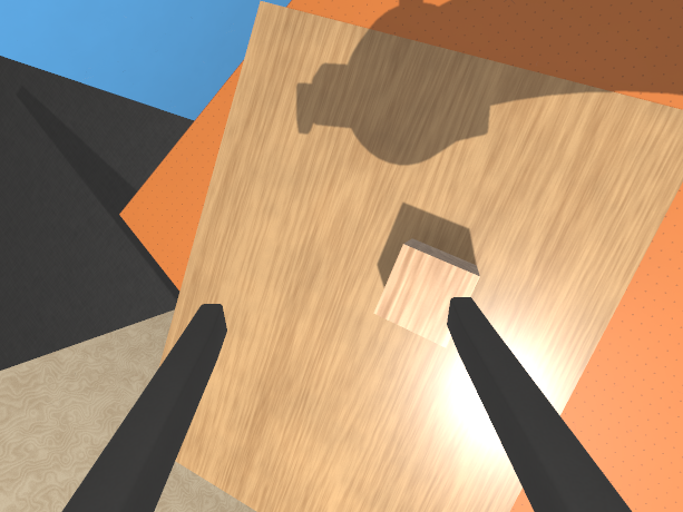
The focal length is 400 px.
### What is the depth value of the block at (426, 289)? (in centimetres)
Approx. 26.8 cm.

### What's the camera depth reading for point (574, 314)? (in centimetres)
Approx. 29.2 cm.

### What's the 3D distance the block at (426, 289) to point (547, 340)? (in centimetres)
Approx. 11.0 cm.

